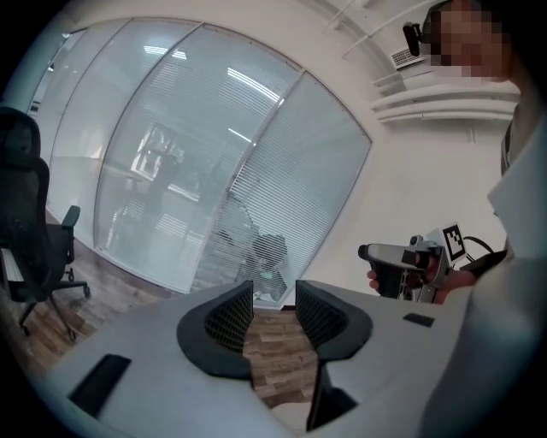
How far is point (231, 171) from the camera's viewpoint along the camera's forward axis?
889 mm

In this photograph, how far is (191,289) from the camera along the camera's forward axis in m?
1.059

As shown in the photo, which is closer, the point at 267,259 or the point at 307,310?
the point at 307,310

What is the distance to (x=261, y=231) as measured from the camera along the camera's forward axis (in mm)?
1125

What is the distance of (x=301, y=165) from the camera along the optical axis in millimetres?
1058

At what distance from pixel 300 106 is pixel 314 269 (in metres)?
1.670

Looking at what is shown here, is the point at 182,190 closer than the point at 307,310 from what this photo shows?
No

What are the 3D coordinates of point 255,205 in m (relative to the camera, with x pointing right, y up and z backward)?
(-0.154, 0.108, -1.043)

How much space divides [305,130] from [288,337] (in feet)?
6.782

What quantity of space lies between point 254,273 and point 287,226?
579 mm

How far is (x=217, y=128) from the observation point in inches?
30.24

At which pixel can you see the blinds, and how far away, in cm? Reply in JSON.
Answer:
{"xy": [295, 185], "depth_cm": 109.3}

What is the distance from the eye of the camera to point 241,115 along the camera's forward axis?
2.573 ft

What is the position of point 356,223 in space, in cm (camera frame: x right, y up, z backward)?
(96.3, -5.6, -135.0)

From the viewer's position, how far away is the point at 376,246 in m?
0.164

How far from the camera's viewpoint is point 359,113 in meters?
1.047

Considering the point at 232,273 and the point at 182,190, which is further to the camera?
the point at 232,273

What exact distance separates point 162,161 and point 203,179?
0.342 m
